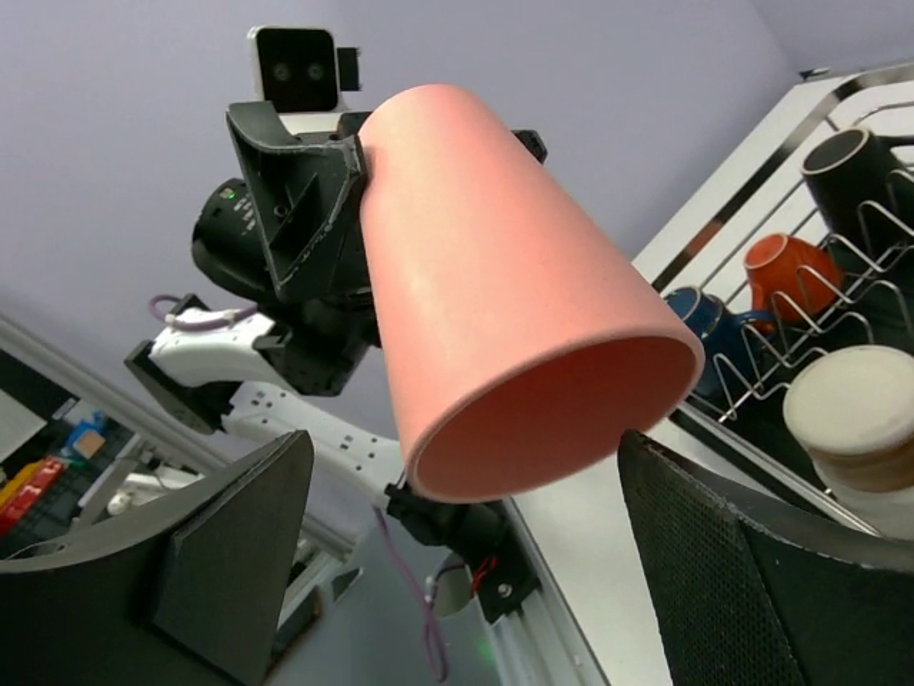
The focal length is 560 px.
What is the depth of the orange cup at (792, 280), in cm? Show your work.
Actual size ≈ 7.1 cm
Endpoints: (744, 260), (834, 298)
Size in the image = √((834 - 744)² + (298 - 260)²) = 98 px
Depth = focal length × actual size / size in the image = 560 × 7.1 / 98 = 40.6 cm
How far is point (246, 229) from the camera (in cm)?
30.9
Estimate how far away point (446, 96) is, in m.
0.193
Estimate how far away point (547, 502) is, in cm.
63.2
